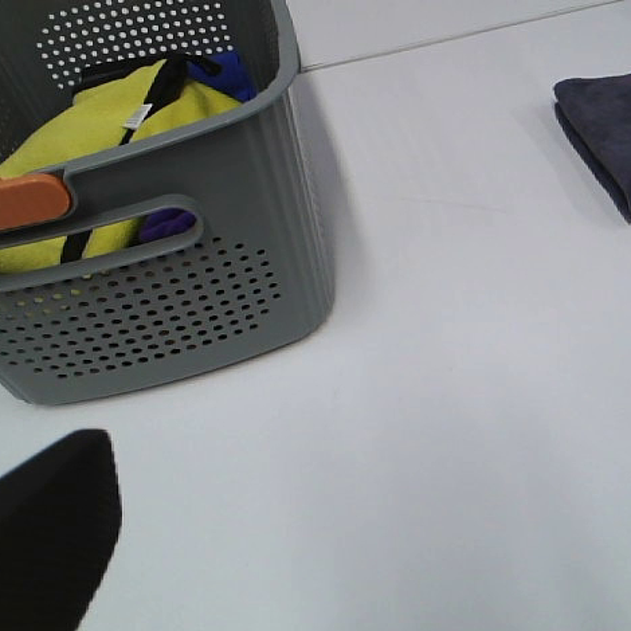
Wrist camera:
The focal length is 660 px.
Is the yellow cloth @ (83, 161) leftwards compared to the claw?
Yes
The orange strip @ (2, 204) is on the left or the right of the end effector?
Left
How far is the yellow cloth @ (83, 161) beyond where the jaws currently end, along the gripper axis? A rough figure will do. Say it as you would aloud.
Twenty centimetres
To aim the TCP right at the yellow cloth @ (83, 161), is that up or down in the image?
Up
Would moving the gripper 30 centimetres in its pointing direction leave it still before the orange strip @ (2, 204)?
No
